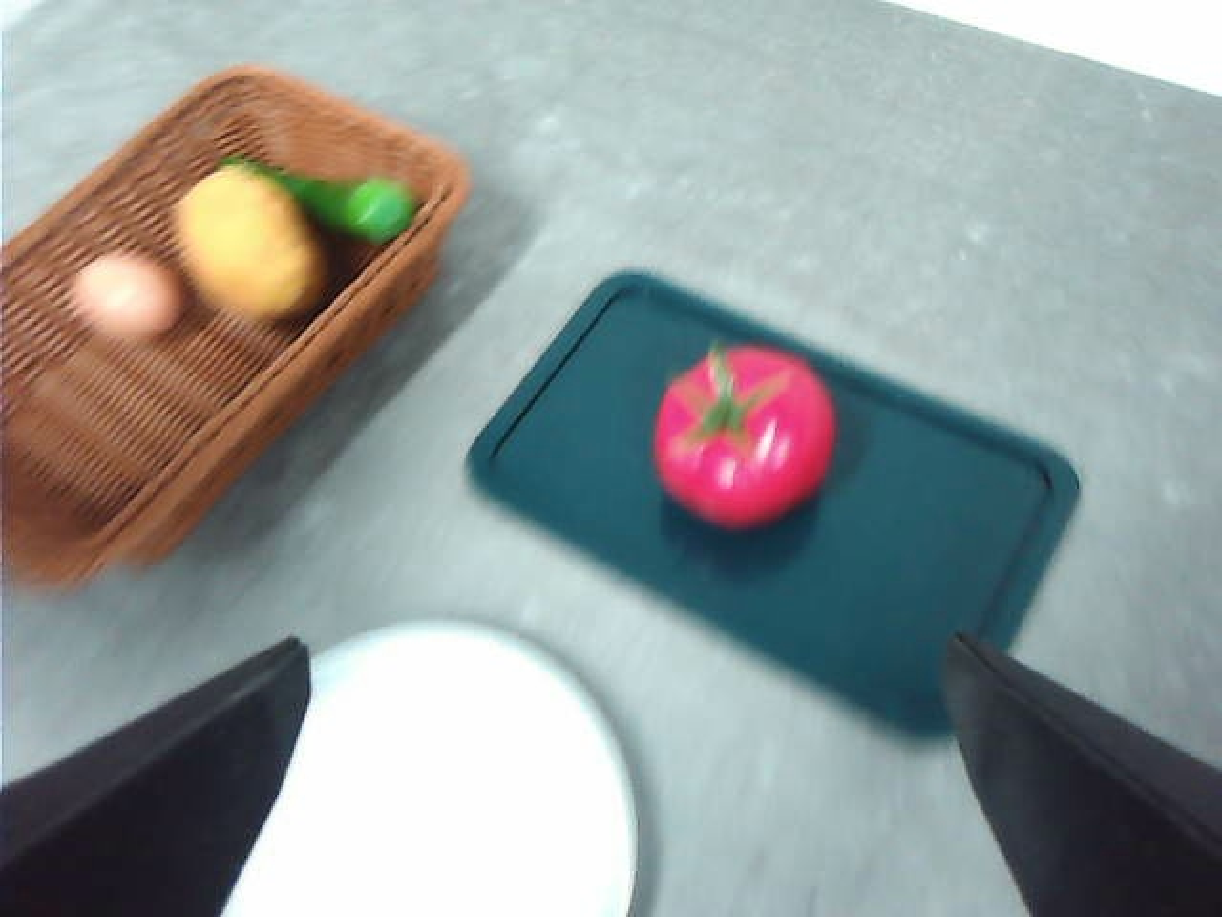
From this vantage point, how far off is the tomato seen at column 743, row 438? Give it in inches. 14.1 in
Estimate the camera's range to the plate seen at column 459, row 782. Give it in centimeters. 36.7 cm
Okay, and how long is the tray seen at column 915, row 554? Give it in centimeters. 26.3 cm
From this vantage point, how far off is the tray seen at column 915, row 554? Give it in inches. 15.6 in
